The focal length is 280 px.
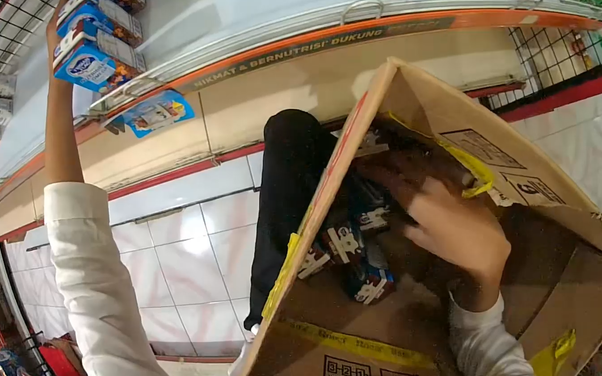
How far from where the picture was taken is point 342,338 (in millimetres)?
243

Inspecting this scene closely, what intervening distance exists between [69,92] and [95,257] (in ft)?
0.64

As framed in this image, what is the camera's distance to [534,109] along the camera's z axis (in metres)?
0.68

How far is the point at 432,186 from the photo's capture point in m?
0.20

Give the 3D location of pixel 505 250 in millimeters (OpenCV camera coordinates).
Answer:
(179, 57, 187)

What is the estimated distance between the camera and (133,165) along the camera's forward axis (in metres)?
0.66

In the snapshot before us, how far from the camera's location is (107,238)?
25.6 centimetres

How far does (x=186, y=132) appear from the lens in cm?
63.0

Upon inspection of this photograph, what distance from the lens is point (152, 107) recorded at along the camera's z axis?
30.0 centimetres

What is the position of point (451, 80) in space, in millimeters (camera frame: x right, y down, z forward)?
(384, -268, 583)

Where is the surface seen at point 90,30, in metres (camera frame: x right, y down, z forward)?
(-0.199, -0.147, 0.170)

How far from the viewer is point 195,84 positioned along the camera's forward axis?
0.29 metres

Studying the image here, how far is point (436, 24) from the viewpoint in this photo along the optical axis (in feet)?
0.83
